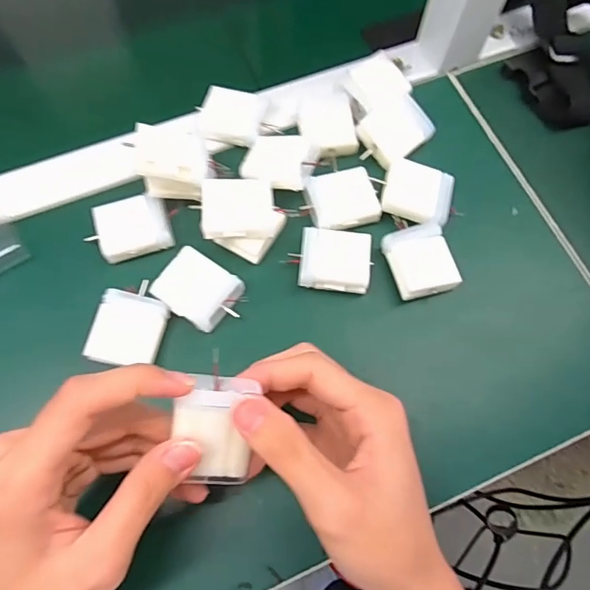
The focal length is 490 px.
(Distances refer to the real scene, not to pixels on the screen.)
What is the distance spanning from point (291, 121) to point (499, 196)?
6.78 inches

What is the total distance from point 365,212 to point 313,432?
164 millimetres

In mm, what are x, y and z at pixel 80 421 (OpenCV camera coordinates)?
(-87, 52, 199)

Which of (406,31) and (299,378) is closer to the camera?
(299,378)

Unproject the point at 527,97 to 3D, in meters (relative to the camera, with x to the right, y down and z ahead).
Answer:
(0.198, -0.167, 0.424)

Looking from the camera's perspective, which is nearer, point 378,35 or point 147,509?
point 147,509

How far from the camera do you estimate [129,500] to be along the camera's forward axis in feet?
0.71

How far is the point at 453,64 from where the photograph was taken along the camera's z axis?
0.42 meters

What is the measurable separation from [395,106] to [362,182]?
74 millimetres

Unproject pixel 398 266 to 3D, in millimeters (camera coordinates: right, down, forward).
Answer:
(73, -20, 345)

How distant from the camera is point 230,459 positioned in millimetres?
240

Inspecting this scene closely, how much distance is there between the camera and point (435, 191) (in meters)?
0.36

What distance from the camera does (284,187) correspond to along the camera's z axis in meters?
0.35

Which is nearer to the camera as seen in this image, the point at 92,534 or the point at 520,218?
the point at 92,534

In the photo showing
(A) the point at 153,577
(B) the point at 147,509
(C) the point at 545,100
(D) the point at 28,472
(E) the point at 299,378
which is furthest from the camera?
(C) the point at 545,100

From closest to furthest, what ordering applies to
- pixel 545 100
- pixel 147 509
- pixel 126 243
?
pixel 147 509 → pixel 126 243 → pixel 545 100

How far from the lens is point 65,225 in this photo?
36.6 cm

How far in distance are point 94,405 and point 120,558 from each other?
0.232ft

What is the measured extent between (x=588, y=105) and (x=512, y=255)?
147mm

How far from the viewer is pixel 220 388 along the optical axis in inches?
9.40

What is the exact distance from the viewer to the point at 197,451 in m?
0.23

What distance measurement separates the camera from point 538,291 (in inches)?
14.01

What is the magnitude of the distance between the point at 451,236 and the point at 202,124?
208mm
